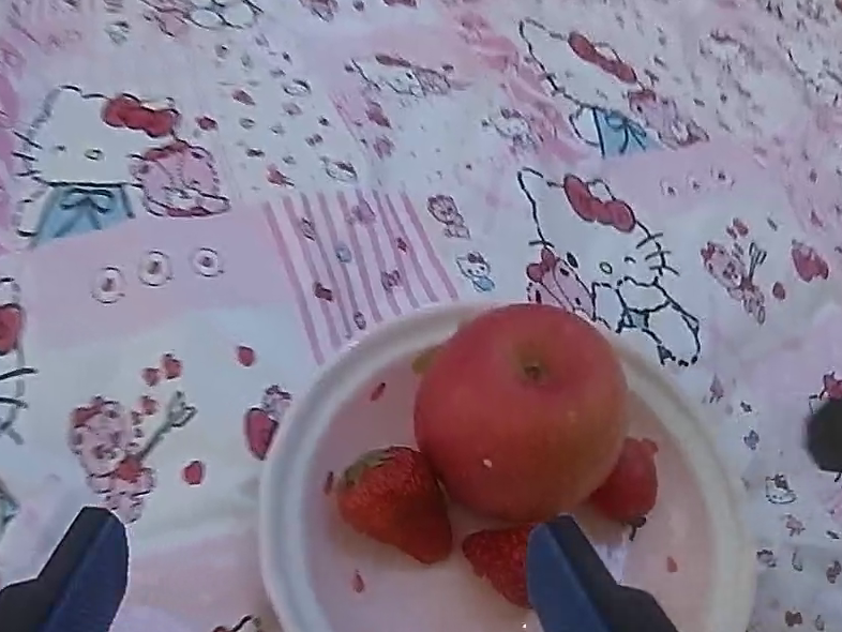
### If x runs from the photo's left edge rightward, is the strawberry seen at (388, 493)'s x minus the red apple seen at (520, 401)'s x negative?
yes

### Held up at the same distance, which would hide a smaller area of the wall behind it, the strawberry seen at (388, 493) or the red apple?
the strawberry

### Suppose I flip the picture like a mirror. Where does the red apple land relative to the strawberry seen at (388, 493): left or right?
left

